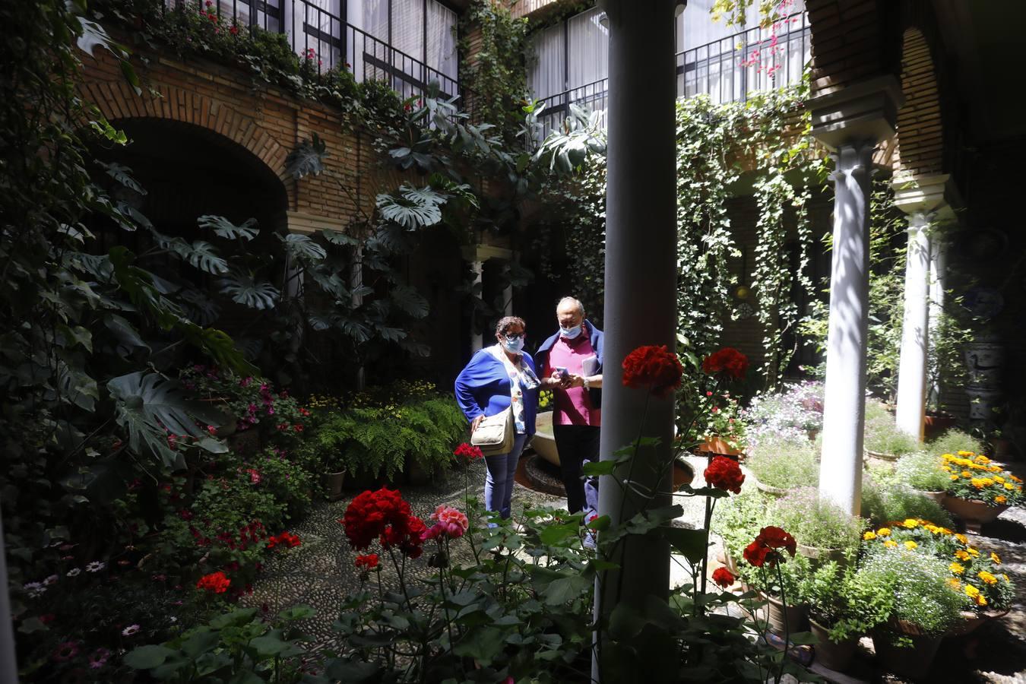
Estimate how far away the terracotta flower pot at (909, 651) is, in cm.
234.4
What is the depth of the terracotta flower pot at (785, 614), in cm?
253.9
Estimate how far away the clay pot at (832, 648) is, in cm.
238.1
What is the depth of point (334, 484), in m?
4.770
